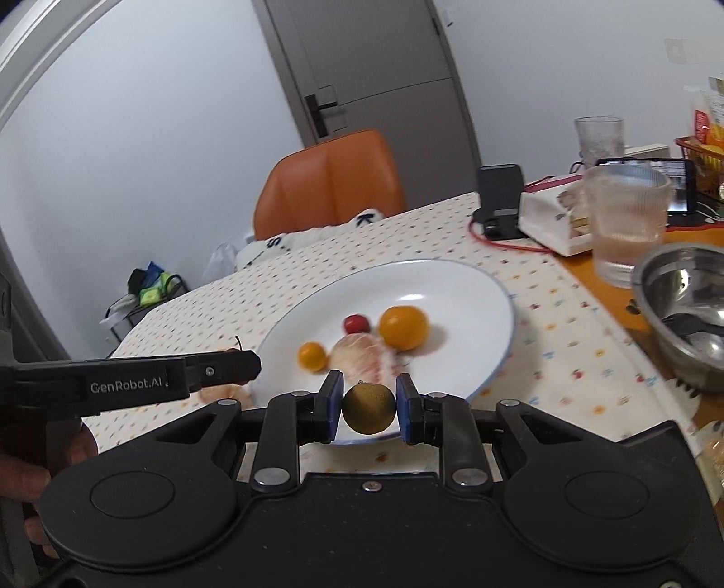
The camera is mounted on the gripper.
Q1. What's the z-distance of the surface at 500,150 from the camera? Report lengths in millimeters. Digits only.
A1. 1398

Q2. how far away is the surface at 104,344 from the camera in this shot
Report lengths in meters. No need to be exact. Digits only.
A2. 2.05

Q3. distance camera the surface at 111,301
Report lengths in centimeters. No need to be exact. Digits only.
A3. 189

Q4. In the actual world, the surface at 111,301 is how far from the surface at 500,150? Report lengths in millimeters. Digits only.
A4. 2614

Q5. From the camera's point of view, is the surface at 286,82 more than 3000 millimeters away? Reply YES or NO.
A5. NO

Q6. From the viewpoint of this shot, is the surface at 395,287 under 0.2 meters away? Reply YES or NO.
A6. NO

